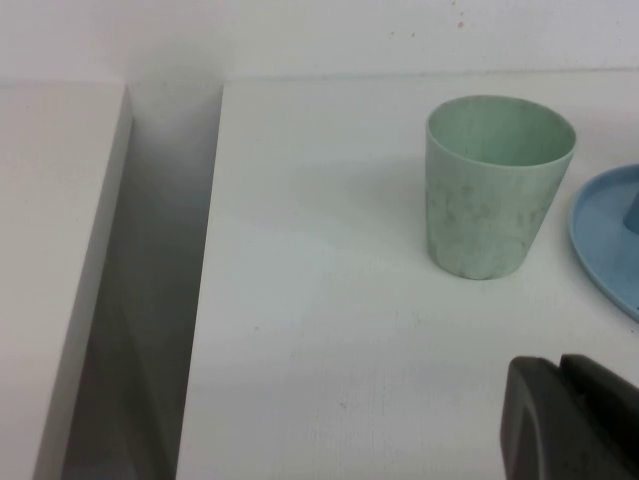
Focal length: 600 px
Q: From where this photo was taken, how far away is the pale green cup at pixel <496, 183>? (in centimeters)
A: 30.9
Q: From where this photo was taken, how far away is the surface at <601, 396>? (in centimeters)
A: 9.4
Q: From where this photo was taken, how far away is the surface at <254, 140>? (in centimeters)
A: 51.8
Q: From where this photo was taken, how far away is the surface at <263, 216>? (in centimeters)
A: 42.9
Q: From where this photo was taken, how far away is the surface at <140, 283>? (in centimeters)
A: 78.8
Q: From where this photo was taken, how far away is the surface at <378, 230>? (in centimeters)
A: 41.5
